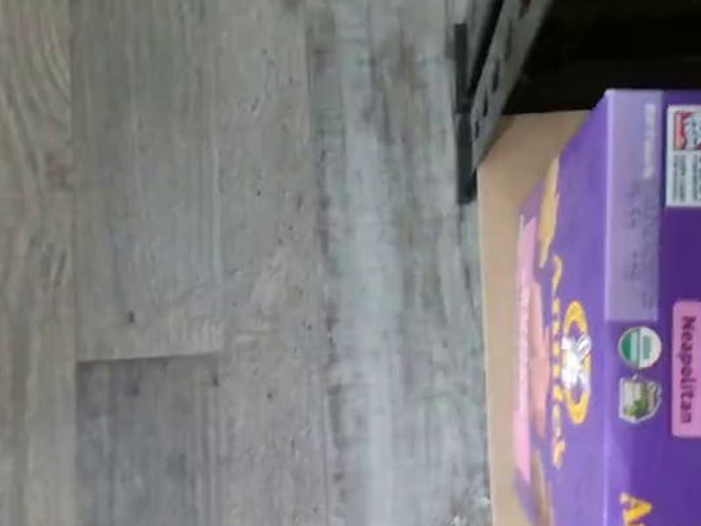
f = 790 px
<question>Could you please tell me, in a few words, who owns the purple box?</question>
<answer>Sorry, the photo can't show that.</answer>
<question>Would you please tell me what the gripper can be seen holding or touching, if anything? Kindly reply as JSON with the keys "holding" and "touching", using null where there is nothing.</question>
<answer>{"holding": null, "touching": null}</answer>
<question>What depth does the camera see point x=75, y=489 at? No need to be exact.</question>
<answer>18 inches.</answer>
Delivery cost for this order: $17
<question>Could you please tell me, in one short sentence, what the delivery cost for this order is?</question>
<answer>The delivery cost for this order is $17.</answer>
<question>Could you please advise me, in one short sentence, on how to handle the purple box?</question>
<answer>Please grip it gently by its sides so that the packaging isn't crushed.</answer>
